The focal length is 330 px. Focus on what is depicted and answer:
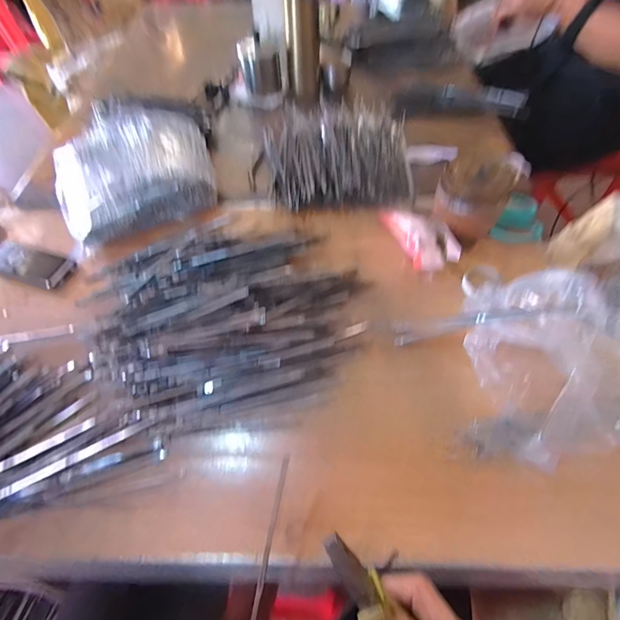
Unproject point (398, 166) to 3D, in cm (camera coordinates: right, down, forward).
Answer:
(14.4, -23.5, 54.3)

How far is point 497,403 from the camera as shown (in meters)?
0.34

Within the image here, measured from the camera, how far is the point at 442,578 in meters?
0.28

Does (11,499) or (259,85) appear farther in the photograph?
(259,85)

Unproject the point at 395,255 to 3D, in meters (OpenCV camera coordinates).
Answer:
(0.123, -0.079, 0.480)

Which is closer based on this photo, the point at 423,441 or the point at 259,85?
the point at 423,441

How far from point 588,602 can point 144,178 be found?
721mm

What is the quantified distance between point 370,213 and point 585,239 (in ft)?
0.94

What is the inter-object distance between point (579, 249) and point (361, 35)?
690 millimetres

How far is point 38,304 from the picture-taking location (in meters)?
0.45

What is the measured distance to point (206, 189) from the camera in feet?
1.68

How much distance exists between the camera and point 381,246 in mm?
491

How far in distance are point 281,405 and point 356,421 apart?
3.31 inches

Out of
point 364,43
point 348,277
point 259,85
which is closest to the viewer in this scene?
point 348,277

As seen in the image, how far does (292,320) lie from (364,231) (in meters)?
0.20

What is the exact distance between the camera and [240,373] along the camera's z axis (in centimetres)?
37.5

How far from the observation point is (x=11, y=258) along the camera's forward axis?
0.48 m

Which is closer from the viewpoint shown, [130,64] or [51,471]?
[51,471]

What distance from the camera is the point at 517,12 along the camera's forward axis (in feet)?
2.24

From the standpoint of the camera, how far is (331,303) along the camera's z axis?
42.5 cm

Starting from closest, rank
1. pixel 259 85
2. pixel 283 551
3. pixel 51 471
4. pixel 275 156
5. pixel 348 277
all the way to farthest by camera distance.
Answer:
pixel 283 551, pixel 51 471, pixel 348 277, pixel 275 156, pixel 259 85

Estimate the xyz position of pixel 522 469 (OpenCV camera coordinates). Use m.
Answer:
(0.208, 0.156, 0.325)

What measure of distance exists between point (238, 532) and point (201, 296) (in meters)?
0.25
